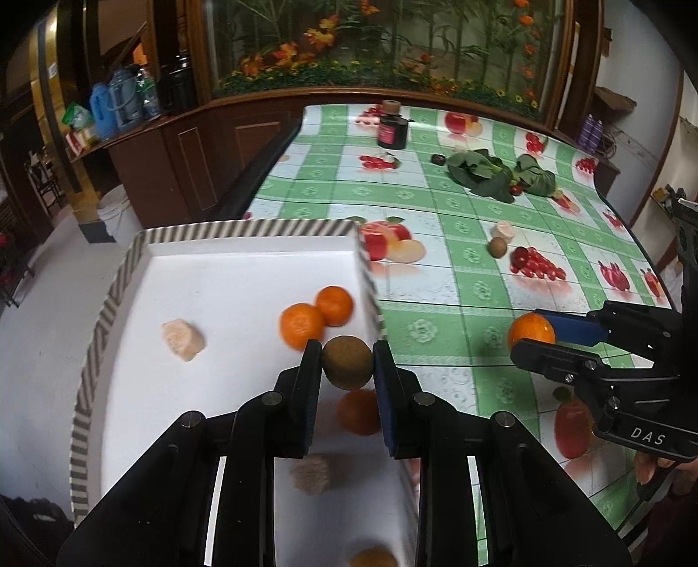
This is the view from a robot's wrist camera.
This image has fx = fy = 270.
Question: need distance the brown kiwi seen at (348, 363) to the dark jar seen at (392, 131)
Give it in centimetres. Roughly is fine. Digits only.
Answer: 44

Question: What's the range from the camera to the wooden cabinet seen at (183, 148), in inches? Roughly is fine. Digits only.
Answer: 40

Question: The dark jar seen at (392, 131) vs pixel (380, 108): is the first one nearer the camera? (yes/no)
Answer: yes

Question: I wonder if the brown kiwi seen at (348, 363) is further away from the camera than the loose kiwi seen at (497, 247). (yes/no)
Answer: no

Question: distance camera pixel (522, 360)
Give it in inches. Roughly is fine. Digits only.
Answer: 5

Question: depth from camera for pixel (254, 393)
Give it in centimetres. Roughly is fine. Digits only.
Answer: 17

